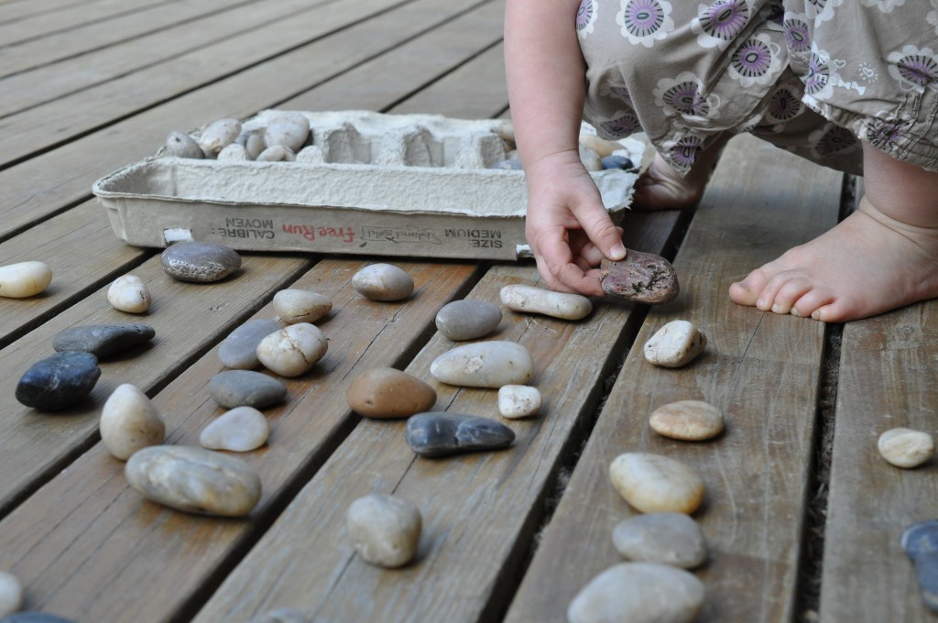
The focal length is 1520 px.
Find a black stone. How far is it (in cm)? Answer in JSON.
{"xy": [455, 433], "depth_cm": 70.1}
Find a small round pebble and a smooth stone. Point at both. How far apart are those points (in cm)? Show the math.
Small round pebble: at (661, 540), depth: about 62.7 cm
Smooth stone: at (194, 479), depth: about 65.2 cm
Gap across the image: about 19.8 cm
Depth gap = 65.2 - 62.7 = 2.5 cm
Total distance = sqrt(gap across the image^2 + depth gap^2) = sqrt(19.8^2 + 2.5^2) = 20.0 cm
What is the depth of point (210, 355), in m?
0.814
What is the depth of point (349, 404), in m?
0.748
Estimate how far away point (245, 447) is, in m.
0.713
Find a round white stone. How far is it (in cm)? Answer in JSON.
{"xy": [129, 422], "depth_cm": 70.0}
